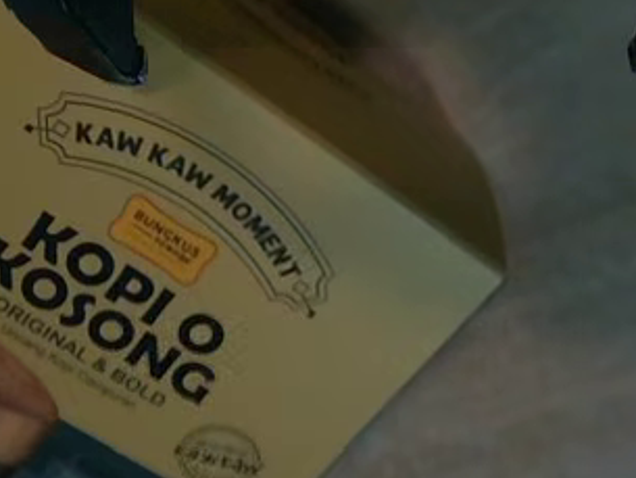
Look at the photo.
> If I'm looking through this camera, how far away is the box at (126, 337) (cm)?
13.7 cm
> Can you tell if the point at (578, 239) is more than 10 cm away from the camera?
yes
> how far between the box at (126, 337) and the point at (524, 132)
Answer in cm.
9.4 cm
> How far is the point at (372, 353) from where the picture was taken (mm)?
138 mm
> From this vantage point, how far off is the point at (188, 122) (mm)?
117 mm
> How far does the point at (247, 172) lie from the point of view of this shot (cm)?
12.1 cm
